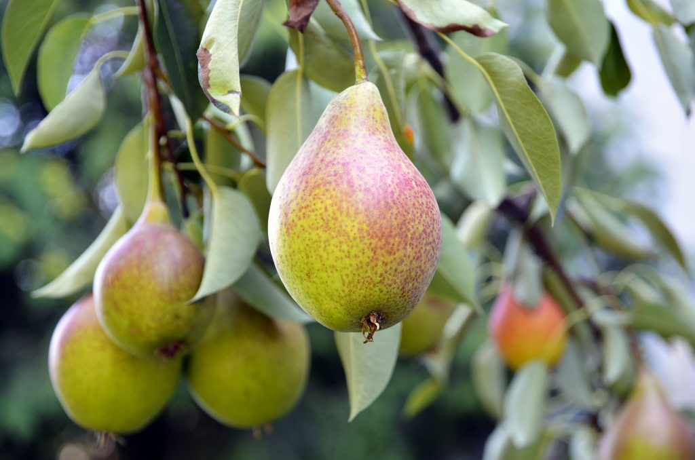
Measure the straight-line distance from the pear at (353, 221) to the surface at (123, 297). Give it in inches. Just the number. 5.8
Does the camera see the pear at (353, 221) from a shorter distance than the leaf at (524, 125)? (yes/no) Yes.
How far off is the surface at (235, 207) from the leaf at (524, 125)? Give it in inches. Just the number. 5.6
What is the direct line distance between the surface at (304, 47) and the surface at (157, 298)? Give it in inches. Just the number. 5.2
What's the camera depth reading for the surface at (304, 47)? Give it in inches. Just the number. 19.6
